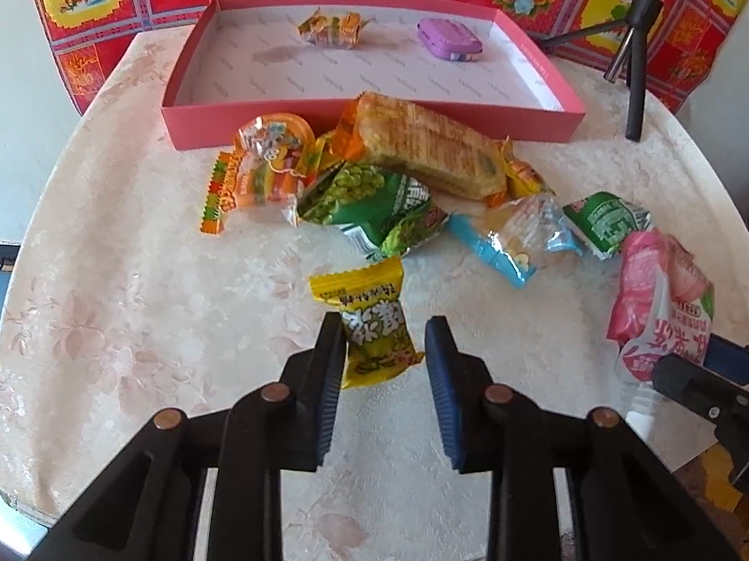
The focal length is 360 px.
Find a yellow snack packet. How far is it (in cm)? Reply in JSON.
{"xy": [368, 319], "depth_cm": 10.9}
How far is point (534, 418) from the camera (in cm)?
6.6
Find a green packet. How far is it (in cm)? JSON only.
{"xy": [380, 208], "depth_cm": 14.6}
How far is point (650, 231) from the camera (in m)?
0.129
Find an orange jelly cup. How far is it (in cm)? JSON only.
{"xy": [274, 143], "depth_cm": 17.1}
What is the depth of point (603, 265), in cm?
18.7
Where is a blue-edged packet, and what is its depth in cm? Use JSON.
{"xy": [514, 237], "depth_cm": 15.3}
